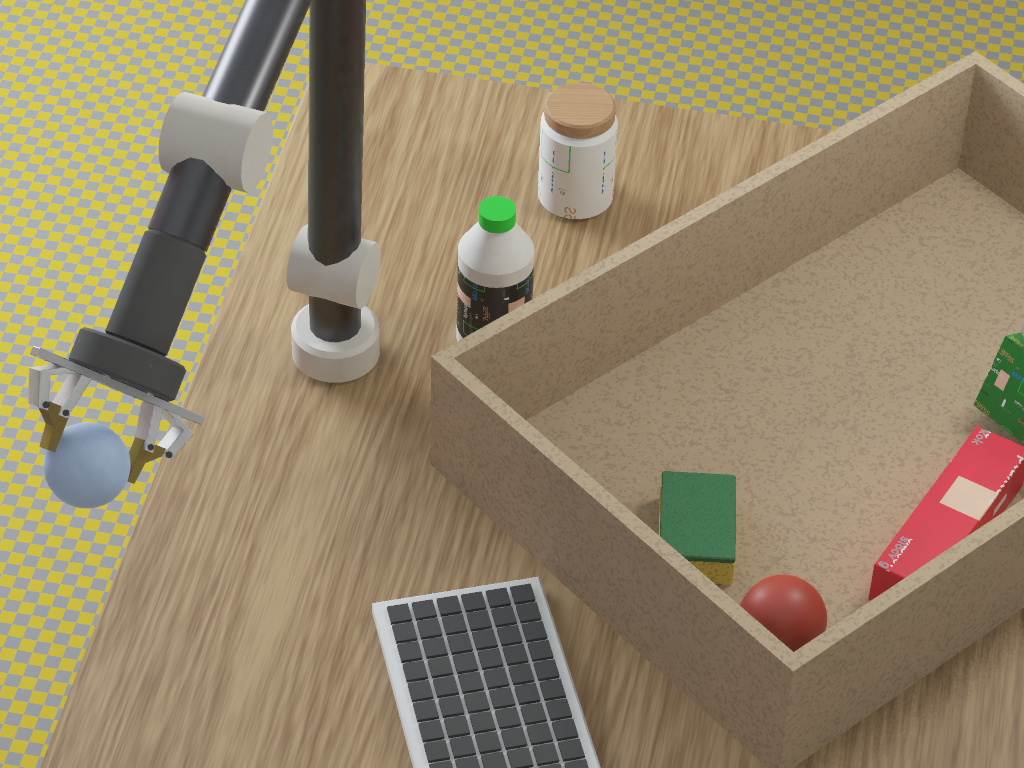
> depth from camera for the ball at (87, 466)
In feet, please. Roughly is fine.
6 feet
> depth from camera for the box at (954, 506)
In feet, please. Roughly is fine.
8 feet
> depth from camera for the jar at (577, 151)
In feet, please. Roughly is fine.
8 feet
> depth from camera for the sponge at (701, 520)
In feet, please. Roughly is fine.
8 feet
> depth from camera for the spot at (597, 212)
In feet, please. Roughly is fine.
9 feet
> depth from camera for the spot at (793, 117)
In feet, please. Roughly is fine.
12 feet
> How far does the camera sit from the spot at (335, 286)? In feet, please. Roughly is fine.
8 feet
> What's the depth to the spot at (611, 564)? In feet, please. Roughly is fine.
7 feet
